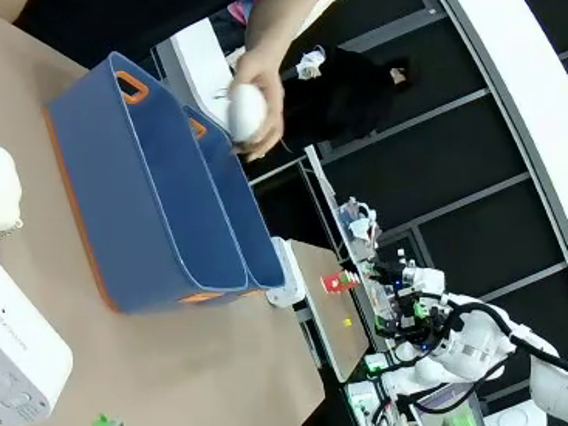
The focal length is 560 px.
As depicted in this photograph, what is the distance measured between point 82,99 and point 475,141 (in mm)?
4115

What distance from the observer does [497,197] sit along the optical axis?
423.9cm

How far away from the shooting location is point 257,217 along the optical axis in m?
0.912

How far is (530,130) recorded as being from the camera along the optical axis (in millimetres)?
4017

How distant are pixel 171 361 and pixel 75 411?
0.200m

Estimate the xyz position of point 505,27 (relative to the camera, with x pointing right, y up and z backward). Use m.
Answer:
(1.728, 1.484, -4.026)

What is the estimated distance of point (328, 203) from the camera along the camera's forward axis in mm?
4325

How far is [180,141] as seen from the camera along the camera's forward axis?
29.00 inches

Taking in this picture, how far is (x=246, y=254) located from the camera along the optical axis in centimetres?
90.5

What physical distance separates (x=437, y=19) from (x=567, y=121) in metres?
1.301

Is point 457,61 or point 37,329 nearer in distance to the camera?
point 37,329

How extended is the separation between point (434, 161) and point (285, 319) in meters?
3.478

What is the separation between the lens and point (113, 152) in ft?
1.753

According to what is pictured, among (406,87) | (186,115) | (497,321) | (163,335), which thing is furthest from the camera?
(406,87)

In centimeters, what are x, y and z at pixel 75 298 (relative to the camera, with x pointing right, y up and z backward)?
(-19.2, -7.6, -48.6)

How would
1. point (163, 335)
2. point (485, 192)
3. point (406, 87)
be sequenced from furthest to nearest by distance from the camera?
point (485, 192) → point (406, 87) → point (163, 335)

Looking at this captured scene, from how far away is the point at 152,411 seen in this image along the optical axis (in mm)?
527

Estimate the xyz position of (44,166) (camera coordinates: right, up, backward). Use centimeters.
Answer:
(-24.0, 5.1, -52.9)

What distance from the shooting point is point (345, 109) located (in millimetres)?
3030

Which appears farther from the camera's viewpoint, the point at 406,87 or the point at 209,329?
the point at 406,87

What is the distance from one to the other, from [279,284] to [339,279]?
1.785m

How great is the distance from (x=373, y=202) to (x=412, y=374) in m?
2.573
